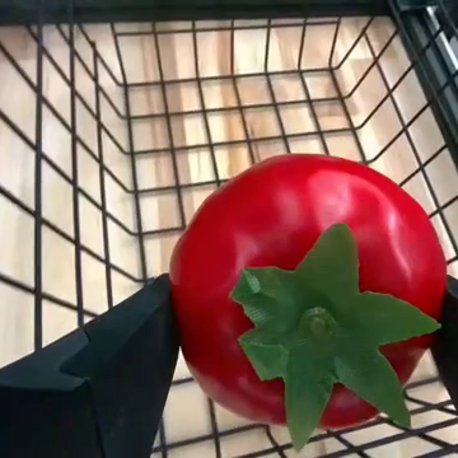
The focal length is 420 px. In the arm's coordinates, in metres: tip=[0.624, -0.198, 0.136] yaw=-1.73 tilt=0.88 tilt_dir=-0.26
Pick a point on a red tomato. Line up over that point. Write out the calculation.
Red tomato: at (308, 293)
Going straight down, the gripper lands at: (314, 297)
Gap right in the picture: about -0.007 m
Gap up in the picture: about -0.009 m
Picture right, in the arm's axes = (cos(yaw), sin(yaw)) = (cos(-1.73), sin(-1.73)) = (-0.159, -0.987)
Picture up, in the arm's axes = (-sin(yaw), cos(yaw)) = (0.987, -0.159)
Move = gap right * picture right + gap up * picture up = -0.007 * (-0.159, -0.987) + (-0.009) * (0.987, -0.159) = (-0.008, 0.008) m
Target = tip + move = (0.624, -0.198) + (-0.008, 0.008) = (0.616, -0.190) m
Distance to move = sqrt((-0.008)^2 + 0.008^2) = 0.011 m
Lined up before the move (within 0.02 m)? 0.011 < 0.02, so yes
